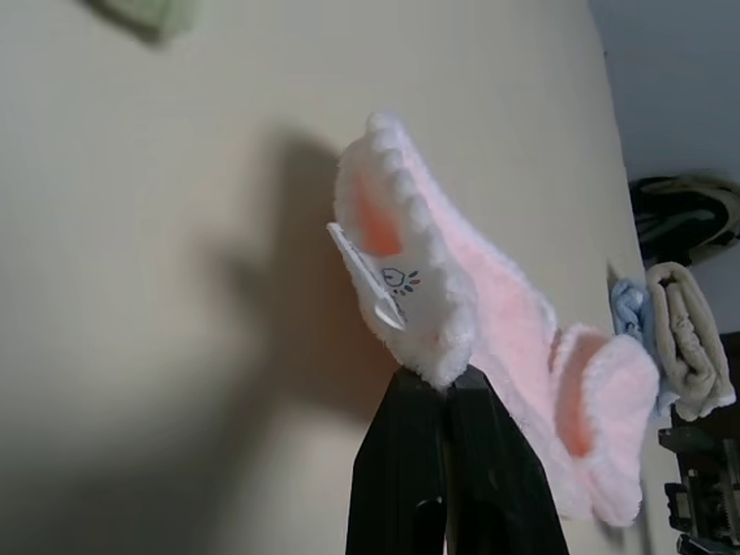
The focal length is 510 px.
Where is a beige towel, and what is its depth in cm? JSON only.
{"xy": [692, 357], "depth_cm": 53.3}
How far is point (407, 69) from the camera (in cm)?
25.7
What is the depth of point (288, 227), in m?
0.164
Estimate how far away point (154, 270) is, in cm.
12.2
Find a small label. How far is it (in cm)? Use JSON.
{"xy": [386, 306], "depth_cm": 11.3}
